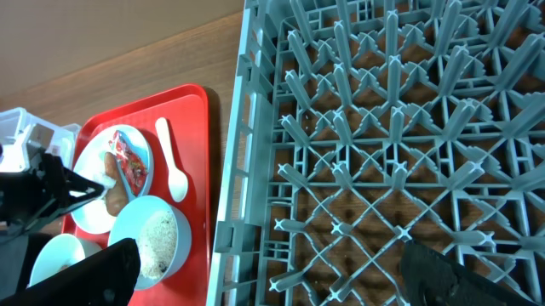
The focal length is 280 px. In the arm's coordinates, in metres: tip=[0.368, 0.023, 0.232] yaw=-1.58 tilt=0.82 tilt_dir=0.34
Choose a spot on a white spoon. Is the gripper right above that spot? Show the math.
White spoon: at (176, 175)
Spot straight below the gripper: (344, 248)
Offset right in the picture ≈ -0.237 m
Offset up in the picture ≈ 0.101 m
Picture right, in the arm's axes = (cos(yaw), sin(yaw)) = (cos(-1.58), sin(-1.58)) = (-0.009, -1.000)
Picture up, in the arm's axes = (-sin(yaw), cos(yaw)) = (1.000, -0.009)
Move = offset right × picture right + offset up × picture up = -0.237 × (-0.009, -1.000) + 0.101 × (1.000, -0.009) = (0.103, 0.236) m
Target = tip + move = (0.368, 0.023) + (0.103, 0.236) = (0.471, 0.259) m
Length of the move = √(0.103² + 0.236²) = 0.257 m
Lined up (within 0.02 m)? 0.257 ≥ 0.02, so no
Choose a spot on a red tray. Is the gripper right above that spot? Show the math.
Red tray: at (179, 104)
Spot straight below the gripper: (344, 248)
Offset right in the picture ≈ -0.255 m
Offset up in the picture ≈ 0.227 m
Picture right, in the arm's axes = (cos(yaw), sin(yaw)) = (cos(-1.58), sin(-1.58)) = (-0.009, -1.000)
Picture up, in the arm's axes = (-sin(yaw), cos(yaw)) = (1.000, -0.009)
Move = offset right × picture right + offset up × picture up = -0.255 × (-0.009, -1.000) + 0.227 × (1.000, -0.009) = (0.229, 0.253) m
Target = tip + move = (0.368, 0.023) + (0.229, 0.253) = (0.597, 0.276) m
Length of the move = √(0.229² + 0.253²) = 0.341 m
Lined up (within 0.02 m)? 0.341 ≥ 0.02, so no
